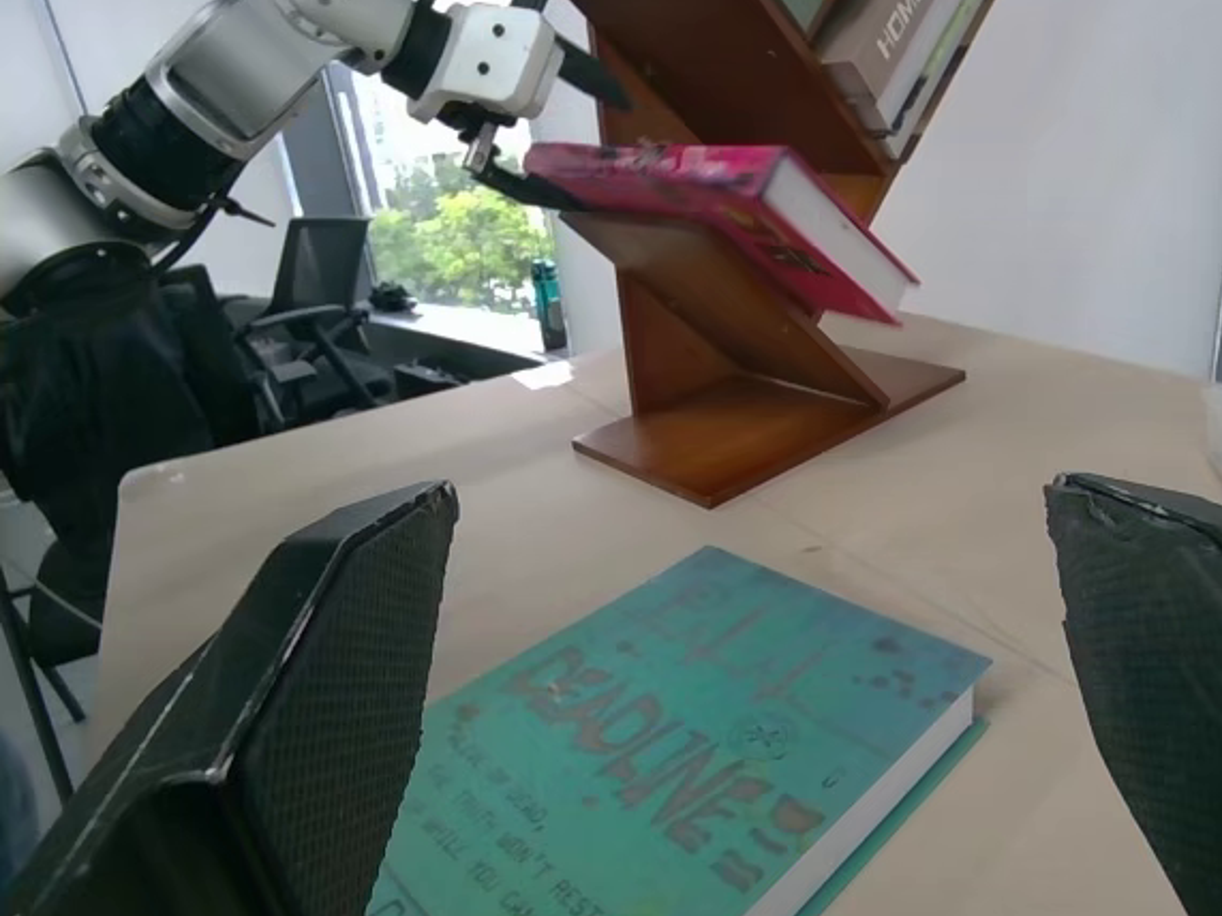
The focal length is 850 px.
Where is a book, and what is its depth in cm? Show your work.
Position in the image: (718, 223)
Edge pixels: (613, 146), (917, 284)
Size in the image = sqrt((917 - 613)^2 + (284 - 146)^2) = 334 px
True size: about 20.1 cm
Distance from the camera = focal length * true size / size in the image = 850 * 20.1 / 334 = 51.2 cm
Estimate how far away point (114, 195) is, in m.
0.40
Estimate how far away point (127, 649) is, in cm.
45.5
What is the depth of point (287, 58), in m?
0.40
